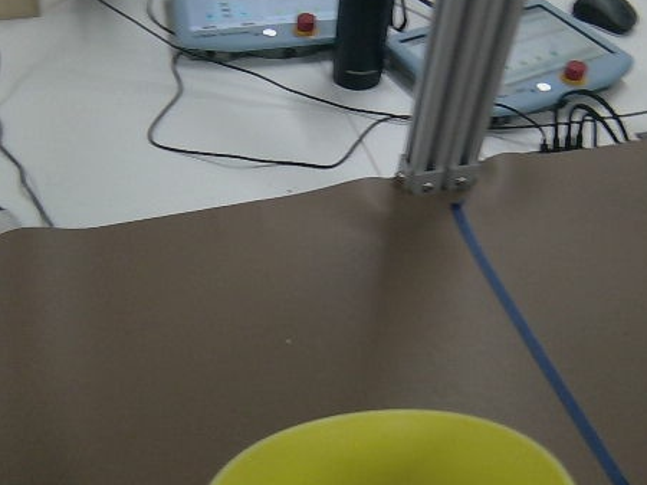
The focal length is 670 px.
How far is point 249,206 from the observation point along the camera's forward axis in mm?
572

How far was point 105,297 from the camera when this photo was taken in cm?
49.8

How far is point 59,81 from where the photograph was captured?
0.885 m

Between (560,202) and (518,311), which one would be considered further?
(560,202)

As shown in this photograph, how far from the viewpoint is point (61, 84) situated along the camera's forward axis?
2.895 ft

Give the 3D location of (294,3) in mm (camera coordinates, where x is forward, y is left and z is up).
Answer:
(972, 41, 339)

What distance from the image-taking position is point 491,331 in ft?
1.593

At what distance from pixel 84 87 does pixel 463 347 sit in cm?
63.6

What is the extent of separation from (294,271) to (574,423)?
0.231m

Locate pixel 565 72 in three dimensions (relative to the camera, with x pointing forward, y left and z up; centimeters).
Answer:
(87.7, -31.7, 22.1)

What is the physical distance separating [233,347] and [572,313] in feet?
0.841

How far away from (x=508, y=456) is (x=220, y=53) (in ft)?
2.781

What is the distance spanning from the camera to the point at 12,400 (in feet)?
1.422

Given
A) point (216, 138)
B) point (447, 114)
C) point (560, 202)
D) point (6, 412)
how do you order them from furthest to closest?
point (216, 138) > point (560, 202) > point (447, 114) > point (6, 412)

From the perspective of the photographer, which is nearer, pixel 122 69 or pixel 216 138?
pixel 216 138

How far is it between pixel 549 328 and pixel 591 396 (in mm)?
60

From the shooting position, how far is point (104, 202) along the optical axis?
73.3 centimetres

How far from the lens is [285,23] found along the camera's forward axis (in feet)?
3.056

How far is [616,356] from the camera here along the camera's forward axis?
47.3 centimetres

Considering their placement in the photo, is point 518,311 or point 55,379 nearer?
point 55,379

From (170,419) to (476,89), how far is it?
0.334 metres

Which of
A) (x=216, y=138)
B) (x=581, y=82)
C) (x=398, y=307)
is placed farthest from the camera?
(x=581, y=82)

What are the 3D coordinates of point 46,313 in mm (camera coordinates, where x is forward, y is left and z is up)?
(486, 200, -51)
